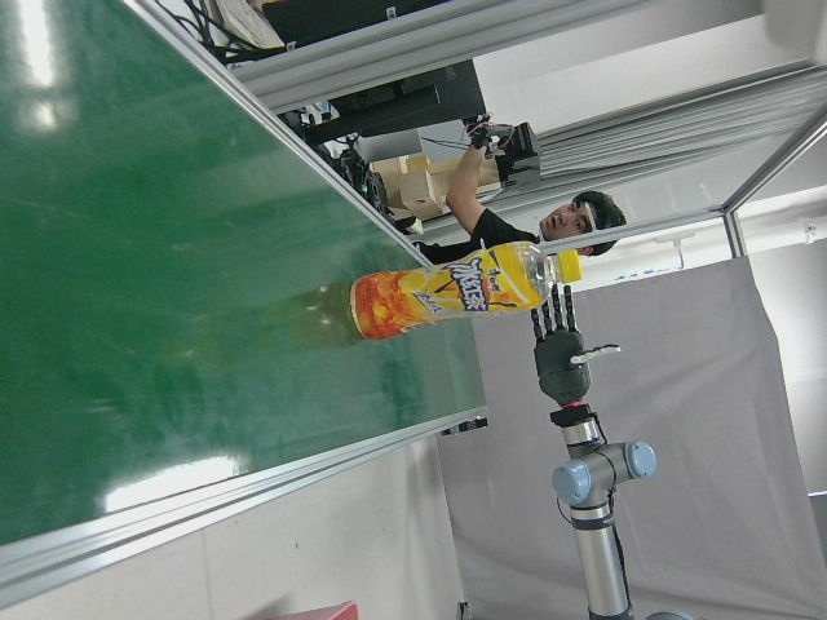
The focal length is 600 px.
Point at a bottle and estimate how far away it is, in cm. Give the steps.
Location: (509, 277)
Edges: (460, 260), (471, 315)
Size in the image = √((471 - 460)² + (315 - 260)²) = 56 px
Real size ≈ 5.5 cm
Distance from the camera = focal length × real size / size in the image = 600 × 5.5 / 56 = 58.9 cm
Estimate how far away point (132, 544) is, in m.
0.24
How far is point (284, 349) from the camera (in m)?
0.42
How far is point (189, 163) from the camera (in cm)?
34.3
